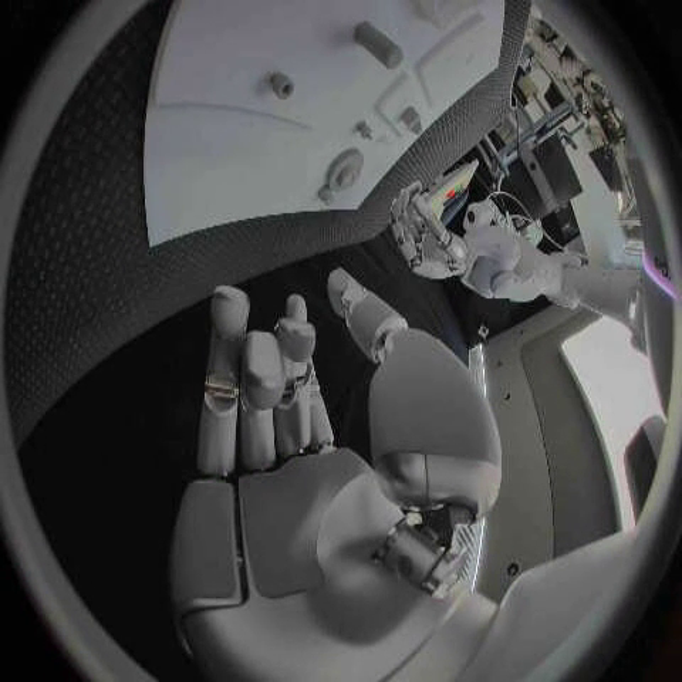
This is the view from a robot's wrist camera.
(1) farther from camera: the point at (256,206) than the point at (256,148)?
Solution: Yes.
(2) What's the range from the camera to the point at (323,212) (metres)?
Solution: Approx. 0.323 meters.
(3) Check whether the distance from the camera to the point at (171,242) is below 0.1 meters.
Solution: No.
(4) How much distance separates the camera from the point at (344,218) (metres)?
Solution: Approx. 0.407 meters.
